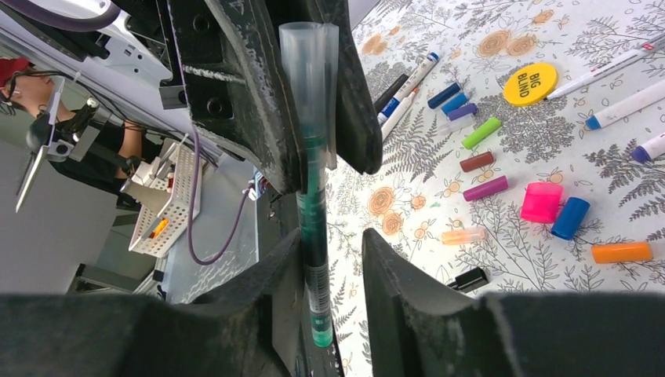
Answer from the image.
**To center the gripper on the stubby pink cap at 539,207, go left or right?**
Right.

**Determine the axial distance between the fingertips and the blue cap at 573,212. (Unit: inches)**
Approximately 2.8 inches.

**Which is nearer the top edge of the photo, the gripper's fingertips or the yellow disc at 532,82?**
The yellow disc at 532,82.

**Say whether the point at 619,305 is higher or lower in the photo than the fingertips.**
Lower.

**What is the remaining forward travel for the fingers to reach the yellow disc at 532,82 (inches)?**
Approximately 8.8 inches.

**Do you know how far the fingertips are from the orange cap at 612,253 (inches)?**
Approximately 8.1 inches.

